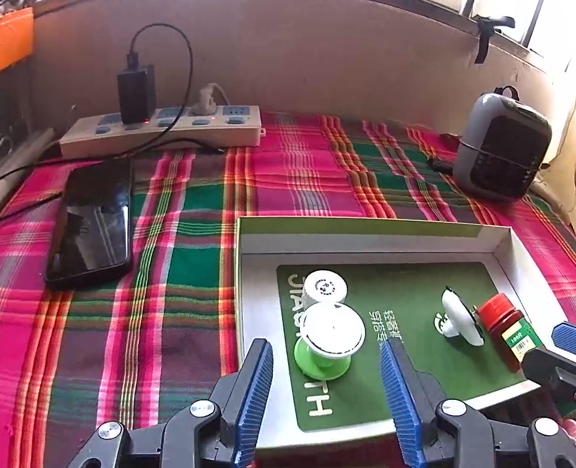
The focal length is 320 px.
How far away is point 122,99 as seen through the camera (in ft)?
1.048

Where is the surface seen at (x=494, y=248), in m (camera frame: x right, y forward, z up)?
(0.199, 0.263, -0.010)

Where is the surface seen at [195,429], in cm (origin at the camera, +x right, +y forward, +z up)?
(-2.4, 6.6, -4.7)

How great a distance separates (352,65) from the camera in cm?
42.2

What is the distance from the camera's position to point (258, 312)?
19.9cm

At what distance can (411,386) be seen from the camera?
0.080 m

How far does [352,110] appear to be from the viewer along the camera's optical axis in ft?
1.540

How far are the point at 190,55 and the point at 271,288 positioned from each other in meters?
0.356

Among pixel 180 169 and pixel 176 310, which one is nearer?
pixel 176 310

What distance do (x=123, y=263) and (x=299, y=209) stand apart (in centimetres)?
15.5

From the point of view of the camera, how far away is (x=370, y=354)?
0.183 metres

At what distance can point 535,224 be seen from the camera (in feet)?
1.116

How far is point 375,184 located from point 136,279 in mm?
251

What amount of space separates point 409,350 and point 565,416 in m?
0.151

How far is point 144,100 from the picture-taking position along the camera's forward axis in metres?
0.328

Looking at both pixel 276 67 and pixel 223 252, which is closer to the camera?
pixel 223 252

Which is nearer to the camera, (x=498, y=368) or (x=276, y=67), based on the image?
(x=498, y=368)
